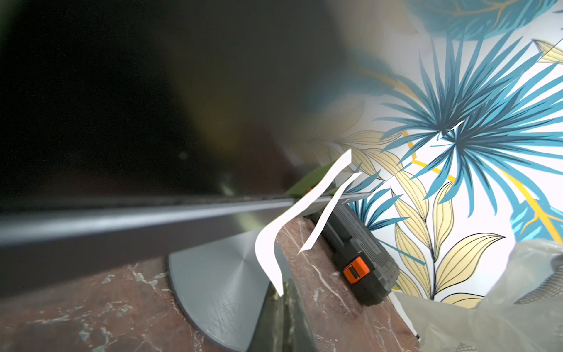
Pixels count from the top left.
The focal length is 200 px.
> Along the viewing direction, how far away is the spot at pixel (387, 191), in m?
0.711 metres.
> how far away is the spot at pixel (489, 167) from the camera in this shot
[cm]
56.5 centimetres.
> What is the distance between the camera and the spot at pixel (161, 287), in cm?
19.8 centimetres.
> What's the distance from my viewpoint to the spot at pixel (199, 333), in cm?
19.3 centimetres.
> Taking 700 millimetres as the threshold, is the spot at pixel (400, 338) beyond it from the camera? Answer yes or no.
No.
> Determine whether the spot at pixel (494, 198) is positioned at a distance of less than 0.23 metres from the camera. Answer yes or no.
No.
